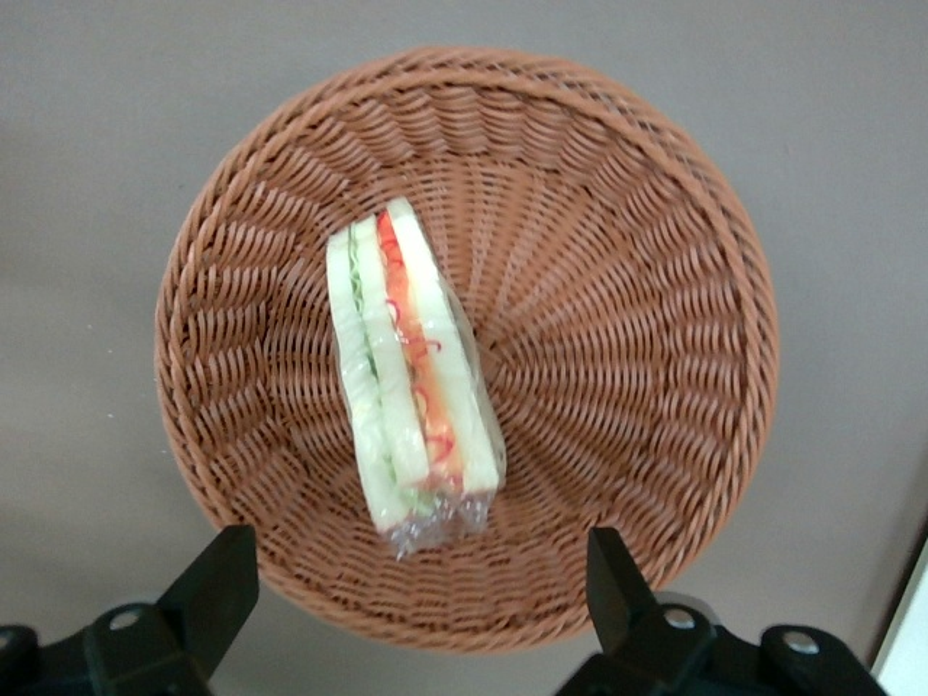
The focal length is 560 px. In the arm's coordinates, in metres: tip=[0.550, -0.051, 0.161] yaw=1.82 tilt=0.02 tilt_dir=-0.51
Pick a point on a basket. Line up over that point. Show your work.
Basket: at (598, 250)
Where the gripper would land: (433, 488)
Error right in the image ~ 0.080 m
Error up in the image ~ 0.082 m
Image right, in the arm's axes = (cos(yaw), sin(yaw)) = (cos(1.82), sin(1.82)) = (-0.247, 0.969)
Image up, in the arm's axes = (-sin(yaw), cos(yaw)) = (-0.969, -0.247)
Move = error right * image right + error up * image up = 0.080 * (-0.247, 0.969) + 0.082 * (-0.969, -0.247) = (-0.099, 0.057) m
New position = tip + move = (0.550, -0.051) + (-0.099, 0.057) = (0.451, 0.006) m
Length of the move = sqrt((-0.099)**2 + 0.057**2) = 0.114 m
Already lined up (within 0.02 m)? 0.114 >= 0.02, so no
